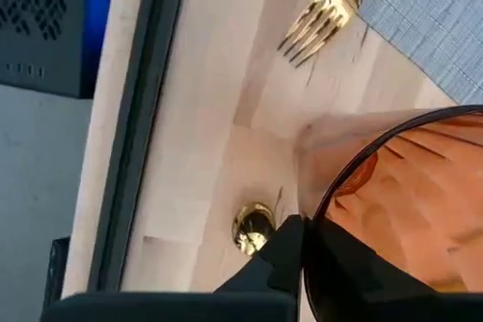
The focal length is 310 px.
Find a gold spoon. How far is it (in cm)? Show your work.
Position in the image: (252, 229)
Edge pixels: (236, 245), (268, 207)
Apparent size = sqrt((268 - 236)^2 + (245 - 207)^2) = 50 px
Actual size ≈ 3.9 cm
Depth = focal length * actual size / apparent size = 310 * 3.9 / 50 = 24.2 cm
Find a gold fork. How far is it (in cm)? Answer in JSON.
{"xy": [316, 23], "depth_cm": 20.3}
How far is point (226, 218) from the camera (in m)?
0.244
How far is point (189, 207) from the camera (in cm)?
23.8
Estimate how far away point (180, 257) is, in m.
0.248
